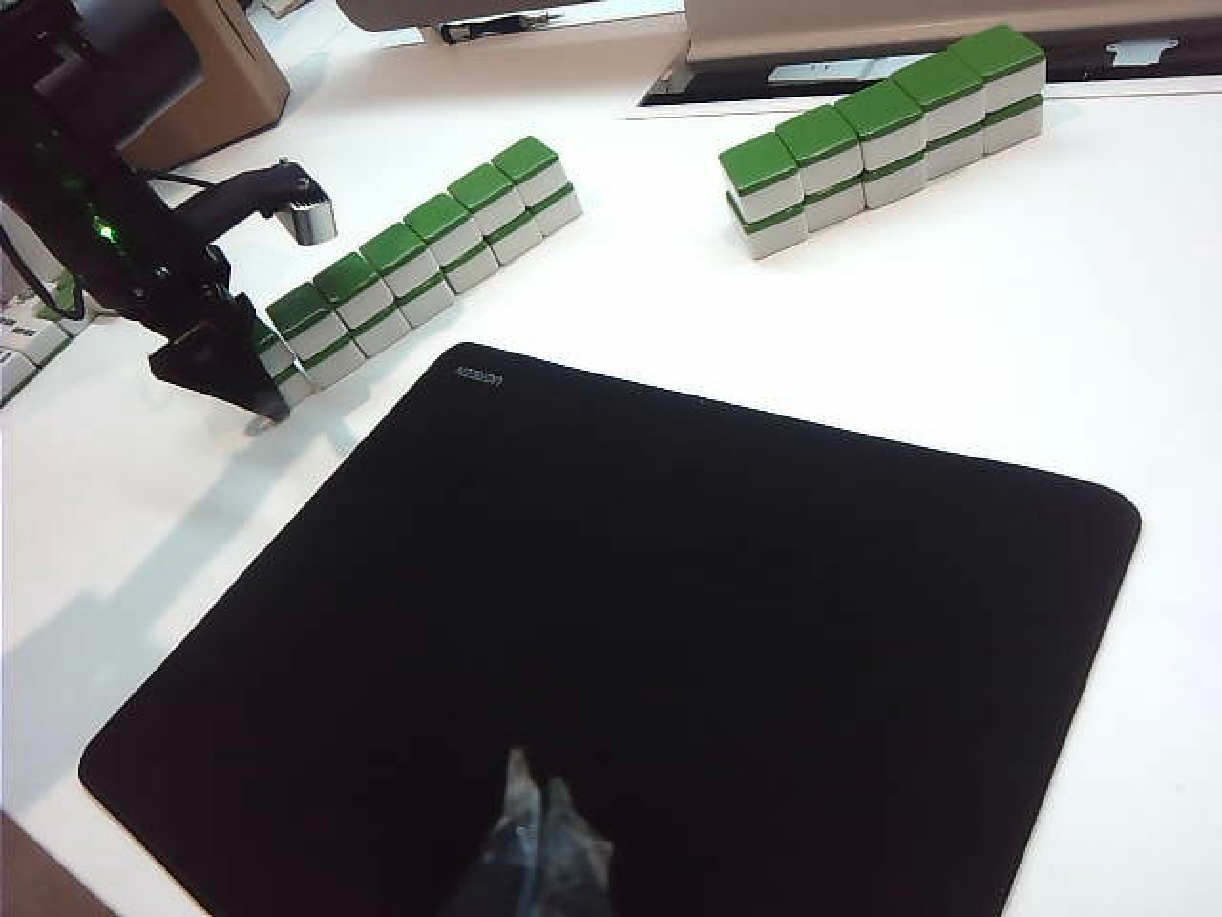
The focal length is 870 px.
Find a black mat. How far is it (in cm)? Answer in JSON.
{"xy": [650, 652], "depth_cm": 33.4}
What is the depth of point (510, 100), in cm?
72.5
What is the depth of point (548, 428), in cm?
43.7
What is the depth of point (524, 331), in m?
0.51
